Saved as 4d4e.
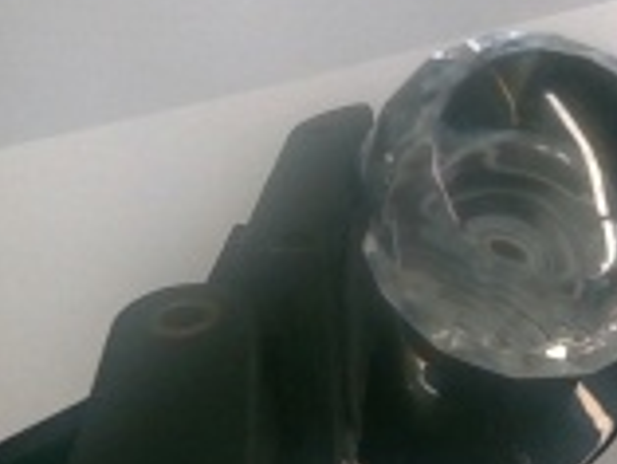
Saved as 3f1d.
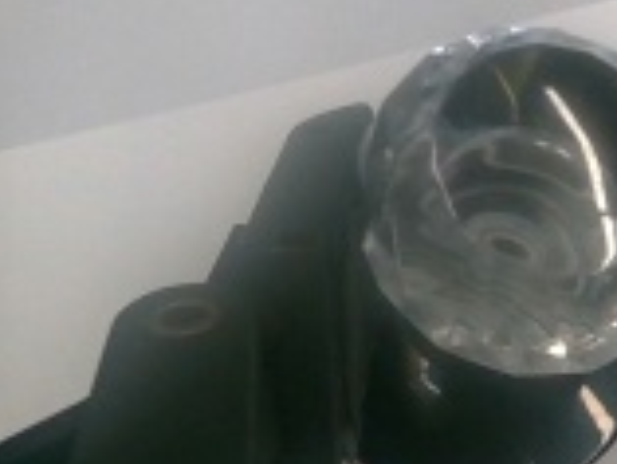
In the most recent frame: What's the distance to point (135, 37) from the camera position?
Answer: ~0.162 metres.
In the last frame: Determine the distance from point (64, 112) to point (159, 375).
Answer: ~0.098 metres.
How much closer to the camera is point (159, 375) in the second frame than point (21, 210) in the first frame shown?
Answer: 0.081 metres.
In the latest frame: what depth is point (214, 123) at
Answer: ~0.154 metres.
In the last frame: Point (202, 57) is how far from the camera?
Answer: ~0.159 metres.
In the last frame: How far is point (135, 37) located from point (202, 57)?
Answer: ~0.013 metres.
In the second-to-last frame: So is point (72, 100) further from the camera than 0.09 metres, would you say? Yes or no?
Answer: Yes.
